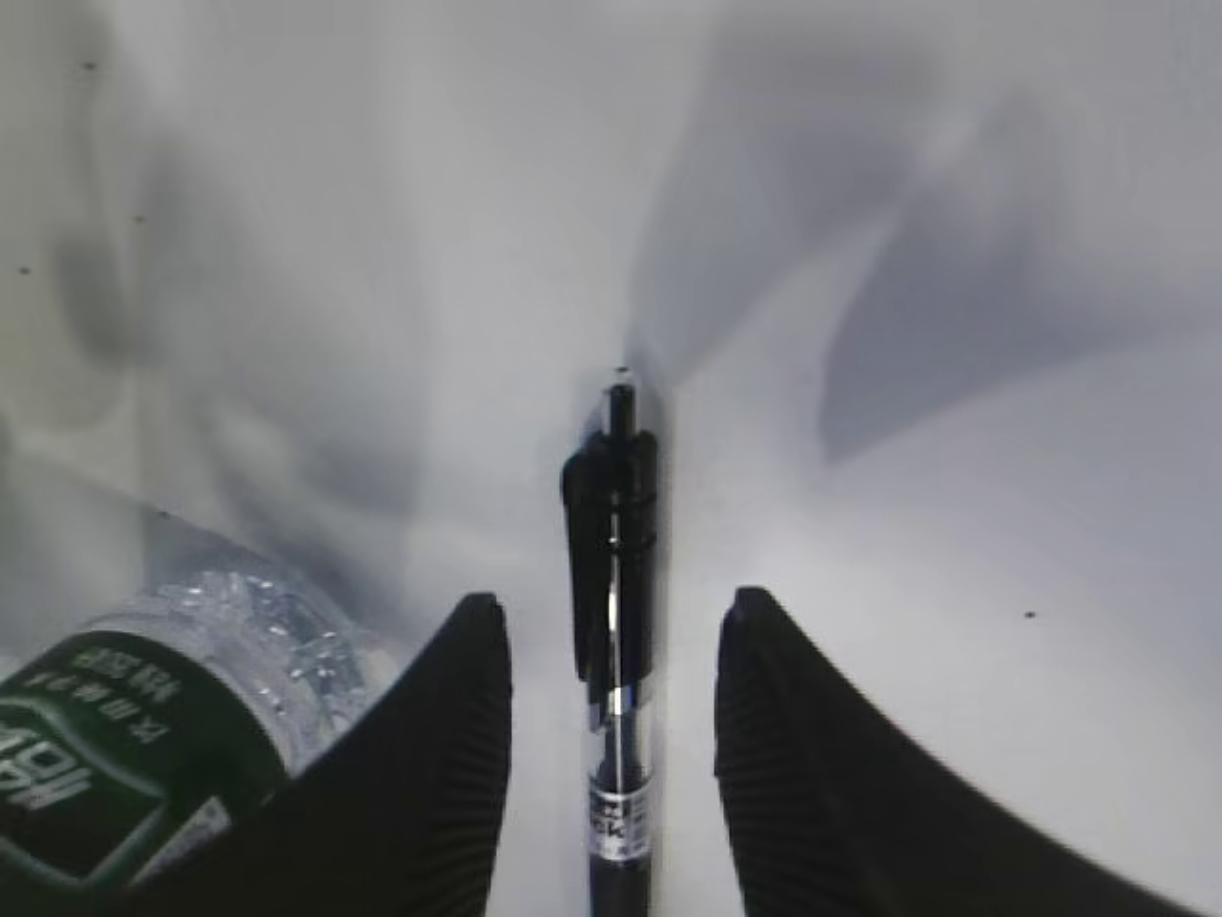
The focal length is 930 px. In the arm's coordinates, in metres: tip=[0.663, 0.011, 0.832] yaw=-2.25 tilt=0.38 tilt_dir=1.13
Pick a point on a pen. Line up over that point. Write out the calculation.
Pen: pixel (613, 507)
Where the gripper would land: (682, 477)
Error right in the image ≈ -0.009 m
Error up in the image ≈ -0.002 m
Image right, in the arm's axes = (cos(yaw), sin(yaw)) = (cos(-2.25), sin(-2.25)) = (-0.628, -0.778)
Image up, in the arm's axes = (-sin(yaw), cos(yaw)) = (0.778, -0.628)
Move = error right × image right + error up × image up = -0.009 × (-0.628, -0.778) + (-0.002) × (0.778, -0.628) = (0.004, 0.008) m
Target = tip + move = (0.663, 0.011) + (0.004, 0.008) = (0.667, 0.019) m
Length of the move = √(0.004² + 0.008²) = 0.009 m
Lined up already (within 0.02 m)? 0.009 < 0.02, so yes
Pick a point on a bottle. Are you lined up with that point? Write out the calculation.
Bottle: pixel (134, 746)
Where the gripper would land: (682, 477)
Error right in the image ≈ -0.073 m
Error up in the image ≈ -0.035 m
Image right, in the arm's axes = (cos(yaw), sin(yaw)) = (cos(-2.25), sin(-2.25)) = (-0.628, -0.778)
Image up, in the arm's axes = (-sin(yaw), cos(yaw)) = (0.778, -0.628)
Move = error right × image right + error up × image up = -0.073 × (-0.628, -0.778) + (-0.035) × (0.778, -0.628) = (0.019, 0.079) m
Target = tip + move = (0.663, 0.011) + (0.019, 0.079) = (0.682, 0.090) m
Length of the move = √(0.019² + 0.079²) = 0.081 m
Lined up (within 0.02 m)? 0.081 ≥ 0.02, so no
